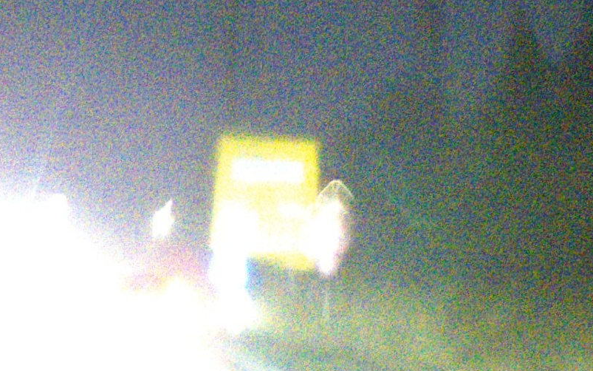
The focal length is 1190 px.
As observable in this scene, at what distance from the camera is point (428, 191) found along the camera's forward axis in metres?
32.1

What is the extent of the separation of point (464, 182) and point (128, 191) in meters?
14.3

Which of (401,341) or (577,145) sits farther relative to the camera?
(401,341)

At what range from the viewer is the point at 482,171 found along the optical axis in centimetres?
2795

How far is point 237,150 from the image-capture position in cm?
4092

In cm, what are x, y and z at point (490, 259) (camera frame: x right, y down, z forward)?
(452, 167, 2819)

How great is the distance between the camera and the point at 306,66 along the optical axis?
41130 mm

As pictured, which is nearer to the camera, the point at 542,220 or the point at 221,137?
the point at 542,220

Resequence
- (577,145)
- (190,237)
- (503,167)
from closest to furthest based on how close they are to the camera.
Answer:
(577,145) → (503,167) → (190,237)

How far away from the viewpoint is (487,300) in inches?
1005

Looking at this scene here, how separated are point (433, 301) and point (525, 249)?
367cm

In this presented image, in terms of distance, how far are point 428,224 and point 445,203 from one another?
724 millimetres

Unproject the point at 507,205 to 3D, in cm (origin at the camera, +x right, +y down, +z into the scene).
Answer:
(475, 44, 2740)

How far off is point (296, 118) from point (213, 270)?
18.9ft

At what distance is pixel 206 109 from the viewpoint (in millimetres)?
40853

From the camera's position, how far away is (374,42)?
4088cm

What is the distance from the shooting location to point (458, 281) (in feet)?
91.7

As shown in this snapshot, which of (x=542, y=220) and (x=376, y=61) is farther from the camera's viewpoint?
(x=376, y=61)

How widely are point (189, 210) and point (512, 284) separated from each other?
1771cm

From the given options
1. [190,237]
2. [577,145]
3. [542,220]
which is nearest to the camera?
[577,145]

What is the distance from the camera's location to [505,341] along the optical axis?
21084 mm

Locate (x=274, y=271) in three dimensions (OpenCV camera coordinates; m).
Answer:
(-0.77, 2.81, 40.96)

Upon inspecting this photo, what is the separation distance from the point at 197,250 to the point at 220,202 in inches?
69.0
